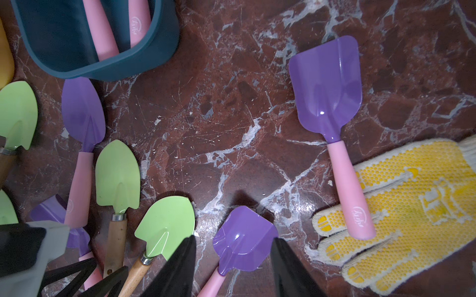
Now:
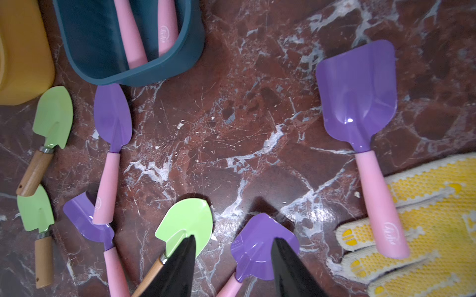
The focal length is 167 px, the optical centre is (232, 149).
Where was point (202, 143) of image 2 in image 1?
[181, 139]
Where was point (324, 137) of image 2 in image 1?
[299, 130]
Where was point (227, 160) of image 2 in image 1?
[207, 155]
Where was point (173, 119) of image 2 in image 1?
[150, 115]
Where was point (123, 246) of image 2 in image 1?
[100, 250]
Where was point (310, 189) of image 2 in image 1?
[287, 180]
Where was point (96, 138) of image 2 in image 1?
[66, 137]
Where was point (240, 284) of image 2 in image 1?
[223, 278]
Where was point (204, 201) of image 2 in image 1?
[186, 198]
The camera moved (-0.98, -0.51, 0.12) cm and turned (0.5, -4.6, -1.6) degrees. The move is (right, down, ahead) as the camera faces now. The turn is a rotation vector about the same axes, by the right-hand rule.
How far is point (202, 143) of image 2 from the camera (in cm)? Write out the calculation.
In image 1: (181, 139)
Lens distortion: small
Corrected for the turn = (181, 139) rotated by (-0.5, 4.6, 1.6) degrees = (196, 139)
Parallax in x = 196 - 202 = -6 px, too small to triangulate
Estimated depth: about 23.9 cm
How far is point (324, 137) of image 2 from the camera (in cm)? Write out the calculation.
In image 1: (299, 130)
Lens distortion: small
Corrected for the turn = (299, 130) rotated by (-0.5, 4.6, 1.6) degrees = (316, 133)
Parallax in x = 316 - 324 = -8 px, too small to triangulate
Estimated depth: about 20.1 cm
